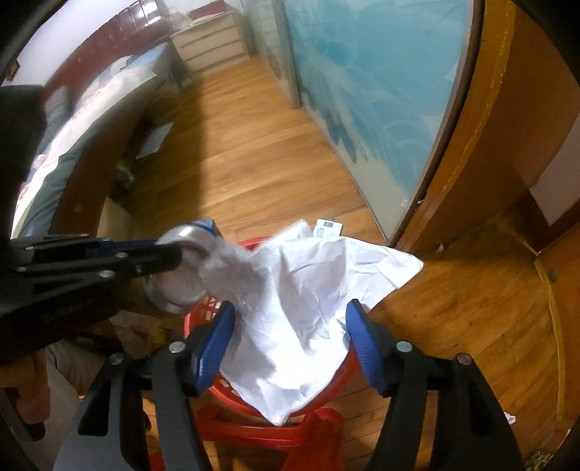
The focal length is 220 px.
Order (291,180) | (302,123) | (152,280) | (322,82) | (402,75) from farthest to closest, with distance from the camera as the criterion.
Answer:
1. (302,123)
2. (291,180)
3. (322,82)
4. (402,75)
5. (152,280)

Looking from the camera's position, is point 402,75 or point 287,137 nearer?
point 402,75

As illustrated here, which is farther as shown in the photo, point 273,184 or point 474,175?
point 273,184

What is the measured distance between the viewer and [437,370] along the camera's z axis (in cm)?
6.3

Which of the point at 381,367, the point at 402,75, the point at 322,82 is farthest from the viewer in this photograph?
the point at 322,82

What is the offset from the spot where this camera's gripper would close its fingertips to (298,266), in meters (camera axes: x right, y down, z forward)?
(0.004, -0.024, 0.015)

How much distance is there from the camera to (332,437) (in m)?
0.38

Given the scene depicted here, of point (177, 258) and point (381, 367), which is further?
point (177, 258)

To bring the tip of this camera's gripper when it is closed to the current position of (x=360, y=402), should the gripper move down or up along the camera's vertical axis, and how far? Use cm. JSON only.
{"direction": "down", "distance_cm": 35.9}

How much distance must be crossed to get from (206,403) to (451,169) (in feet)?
2.58

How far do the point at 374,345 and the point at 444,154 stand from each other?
31.4cm

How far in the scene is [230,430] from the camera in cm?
35.9

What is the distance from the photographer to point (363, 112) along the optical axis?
0.41m

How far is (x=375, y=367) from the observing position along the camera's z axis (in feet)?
0.25

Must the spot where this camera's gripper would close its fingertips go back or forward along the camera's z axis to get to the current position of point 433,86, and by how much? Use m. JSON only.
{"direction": "forward", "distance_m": 0.060}

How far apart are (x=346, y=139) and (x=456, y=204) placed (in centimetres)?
37.6

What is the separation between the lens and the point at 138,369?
6.3cm

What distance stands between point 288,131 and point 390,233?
573mm

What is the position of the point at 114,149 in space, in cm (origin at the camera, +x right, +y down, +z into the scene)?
(-53.2, -29.7, 46.7)

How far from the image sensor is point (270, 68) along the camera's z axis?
933 mm

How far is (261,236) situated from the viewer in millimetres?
660

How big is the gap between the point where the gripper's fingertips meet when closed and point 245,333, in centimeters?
3.6

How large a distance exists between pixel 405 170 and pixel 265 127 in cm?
68.4

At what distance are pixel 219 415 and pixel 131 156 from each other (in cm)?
131.5

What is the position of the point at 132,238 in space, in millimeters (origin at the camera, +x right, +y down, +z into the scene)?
(-649, -37, 746)

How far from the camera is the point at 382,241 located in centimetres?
59.5

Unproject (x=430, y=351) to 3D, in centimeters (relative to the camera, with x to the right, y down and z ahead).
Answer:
(37.3, 27.6, 45.9)
